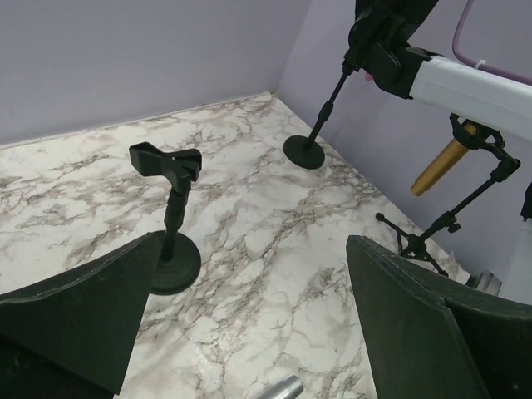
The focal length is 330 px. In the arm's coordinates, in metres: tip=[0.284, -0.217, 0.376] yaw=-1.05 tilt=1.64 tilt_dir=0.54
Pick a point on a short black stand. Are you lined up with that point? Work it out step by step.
Short black stand: at (179, 259)
Going straight down, the gripper lands: below the image
Gap right in the image ≈ -0.025 m
Gap up in the image ≈ 0.200 m
Image right, in the arm's axes = (cos(yaw), sin(yaw)) = (cos(-1.05), sin(-1.05)) = (0.498, -0.867)
Image up, in the arm's axes = (-sin(yaw), cos(yaw)) = (0.867, 0.498)
Move = gap right · image right + gap up · image up = -0.025 · (0.498, -0.867) + 0.200 · (0.867, 0.498) = (0.161, 0.121) m
New position = tip + move = (0.284, -0.217) + (0.161, 0.121) = (0.445, -0.096) m
Distance to move = √(0.161² + 0.121²) = 0.201 m
Lined up (within 0.02 m)? 0.201 ≥ 0.02, so no
